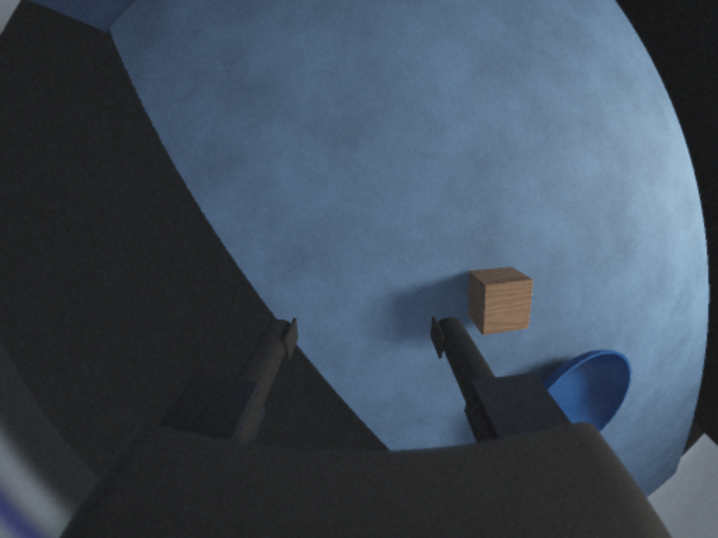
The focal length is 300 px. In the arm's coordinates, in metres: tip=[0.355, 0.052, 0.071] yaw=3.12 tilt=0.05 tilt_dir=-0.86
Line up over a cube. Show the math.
Cube: pixel (499, 300)
Spot straight below the gripper: (368, 266)
Error right in the picture ≈ 0.098 m
Error up in the picture ≈ -0.016 m
Picture right, in the arm's axes = (cos(yaw), sin(yaw)) = (cos(3.12), sin(3.12)) = (-1.000, 0.022)
Picture up, in the arm's axes = (-sin(yaw), cos(yaw)) = (-0.022, -1.000)
Move = error right × picture right + error up × picture up = 0.098 × (-1.000, 0.022) + (-0.016) × (-0.022, -1.000) = (-0.098, 0.018) m
Goal = tip + move = (0.355, 0.052) + (-0.098, 0.018) = (0.257, 0.070) m
Length of the move = √((-0.098)² + 0.018²) = 0.100 m
Lined up before the move (within 0.02 m)? 0.100 ≥ 0.02, so no
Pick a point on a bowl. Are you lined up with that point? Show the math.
Bowl: pixel (591, 387)
Spot straight below the gripper: (368, 266)
Error right in the picture ≈ 0.269 m
Error up in the picture ≈ -0.148 m
Picture right, in the arm's axes = (cos(yaw), sin(yaw)) = (cos(3.12), sin(3.12)) = (-1.000, 0.022)
Picture up, in the arm's axes = (-sin(yaw), cos(yaw)) = (-0.022, -1.000)
Move = error right × picture right + error up × picture up = 0.269 × (-1.000, 0.022) + (-0.148) × (-0.022, -1.000) = (-0.266, 0.154) m
Goal = tip + move = (0.355, 0.052) + (-0.266, 0.154) = (0.089, 0.206) m
Length of the move = √((-0.266)² + 0.154²) = 0.307 m
Lined up (within 0.02 m)? 0.307 ≥ 0.02, so no
